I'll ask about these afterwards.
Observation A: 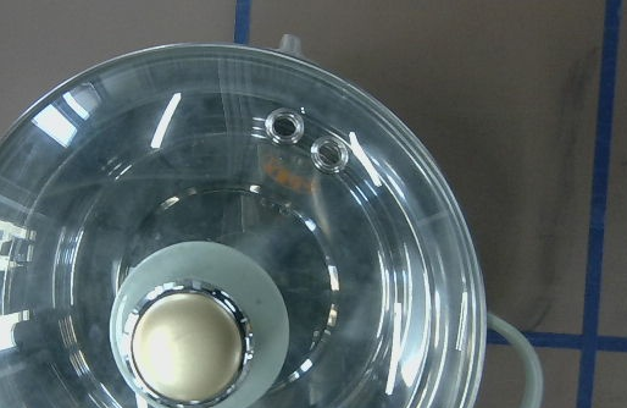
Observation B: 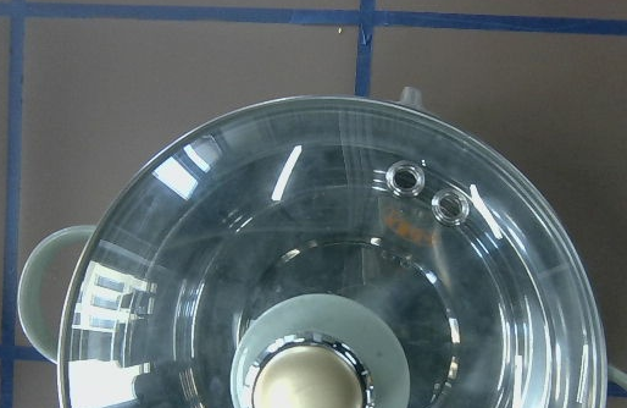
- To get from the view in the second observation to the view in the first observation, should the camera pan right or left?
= right
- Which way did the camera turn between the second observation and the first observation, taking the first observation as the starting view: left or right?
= left
